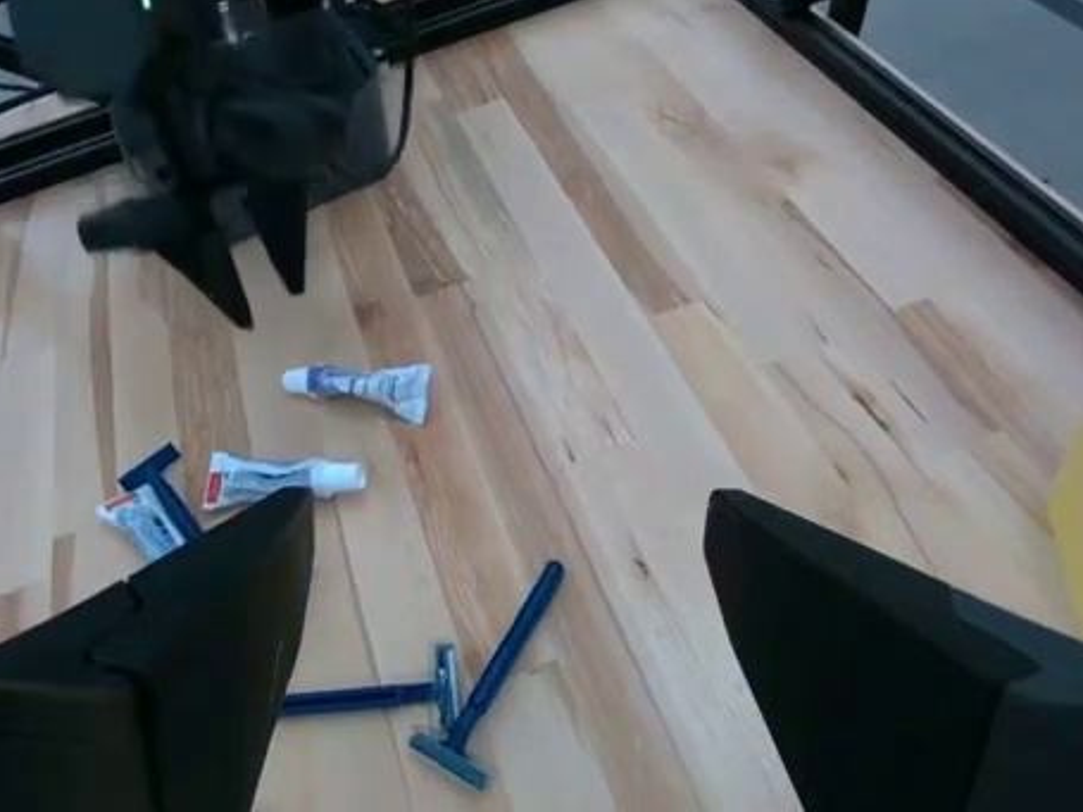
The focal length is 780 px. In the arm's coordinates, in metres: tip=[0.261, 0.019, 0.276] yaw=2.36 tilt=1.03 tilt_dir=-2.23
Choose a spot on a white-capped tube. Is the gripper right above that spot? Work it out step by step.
White-capped tube: at (393, 386)
Going straight down, the gripper lands: below the picture
Offset right in the picture ~ -0.092 m
Offset up in the picture ~ 0.239 m
Picture right, in the arm's axes = (cos(yaw), sin(yaw)) = (cos(2.36), sin(2.36)) = (-0.710, 0.704)
Picture up, in the arm's axes = (-sin(yaw), cos(yaw)) = (-0.704, -0.710)
Move = offset right * picture right + offset up * picture up = -0.092 * (-0.710, 0.704) + 0.239 * (-0.704, -0.710) = (-0.103, -0.234) m
Target = tip + move = (0.261, 0.019) + (-0.103, -0.234) = (0.158, -0.215) m
Distance to move = sqrt((-0.103)**2 + (-0.234)**2) = 0.256 m
Lined up (within 0.02 m)? 0.256 >= 0.02, so no
